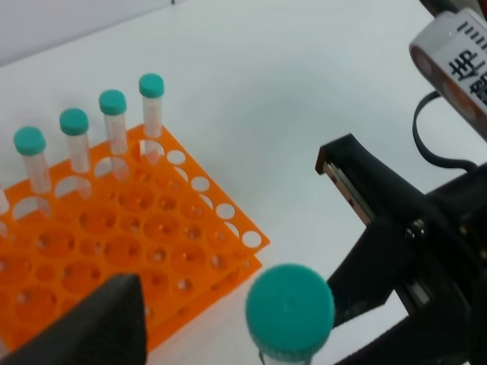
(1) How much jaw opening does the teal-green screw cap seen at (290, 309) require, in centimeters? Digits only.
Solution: 1.9
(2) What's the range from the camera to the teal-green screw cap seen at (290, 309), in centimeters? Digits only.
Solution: 12.1
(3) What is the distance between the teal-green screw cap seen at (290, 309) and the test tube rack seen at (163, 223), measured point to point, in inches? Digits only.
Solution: 15.2
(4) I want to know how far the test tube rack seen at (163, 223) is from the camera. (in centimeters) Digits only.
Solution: 48.9
